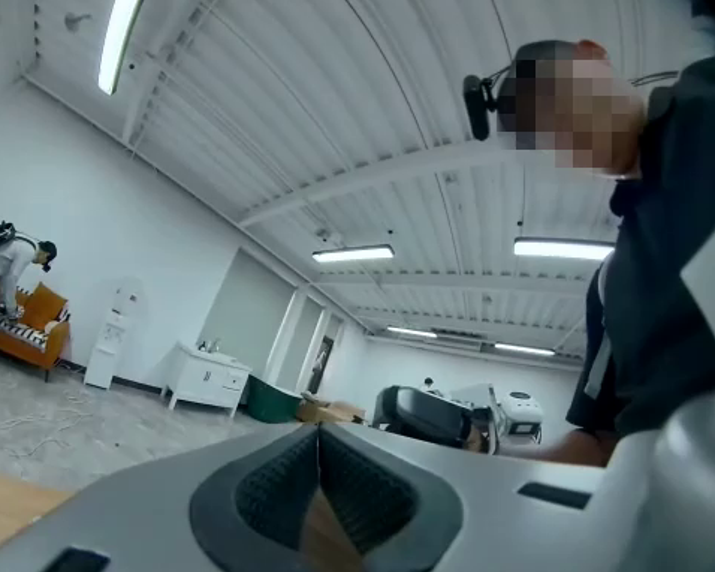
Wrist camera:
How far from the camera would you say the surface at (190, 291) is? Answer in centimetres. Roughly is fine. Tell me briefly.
From where the picture was taken, the surface at (190, 291) is about 261 cm away.
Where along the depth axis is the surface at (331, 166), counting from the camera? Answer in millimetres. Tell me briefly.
The estimated depth of the surface at (331, 166) from the camera is 2123 mm.
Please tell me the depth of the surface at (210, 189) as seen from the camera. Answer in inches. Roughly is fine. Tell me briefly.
The surface at (210, 189) appears at a camera distance of 106 in.
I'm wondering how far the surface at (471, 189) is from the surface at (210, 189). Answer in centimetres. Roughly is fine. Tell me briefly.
From the surface at (210, 189) to the surface at (471, 189) it is 318 cm.
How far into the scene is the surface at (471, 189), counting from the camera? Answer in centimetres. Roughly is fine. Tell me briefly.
The surface at (471, 189) is at a depth of 195 cm.
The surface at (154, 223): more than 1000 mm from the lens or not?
yes
